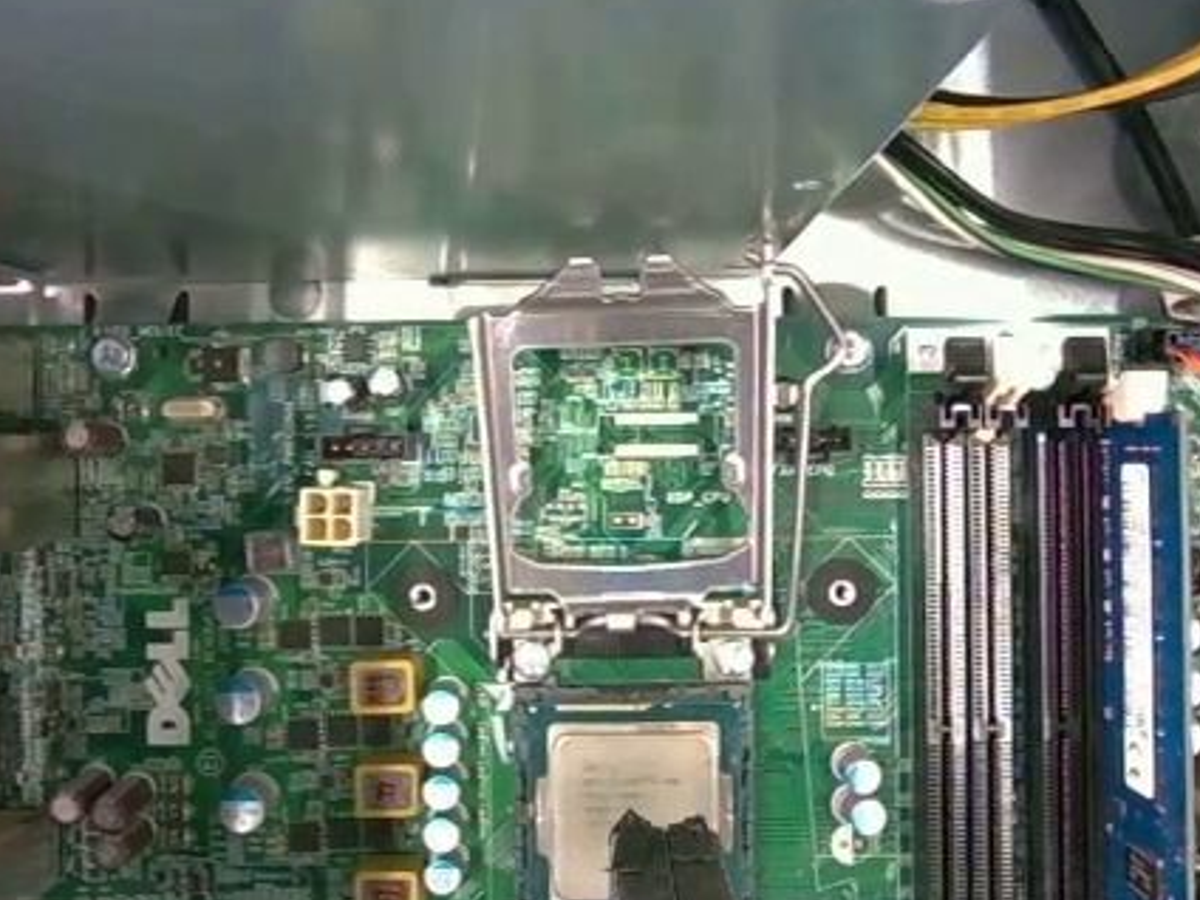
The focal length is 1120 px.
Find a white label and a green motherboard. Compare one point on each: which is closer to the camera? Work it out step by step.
White label: pixel (1136, 479), depth ≈ 18.3 cm
Green motherboard: pixel (244, 655), depth ≈ 20.3 cm
Comparison: 18.3 < 20.3
Answer: white label
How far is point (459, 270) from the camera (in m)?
0.200
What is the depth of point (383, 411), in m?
0.203
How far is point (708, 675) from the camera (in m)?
0.202
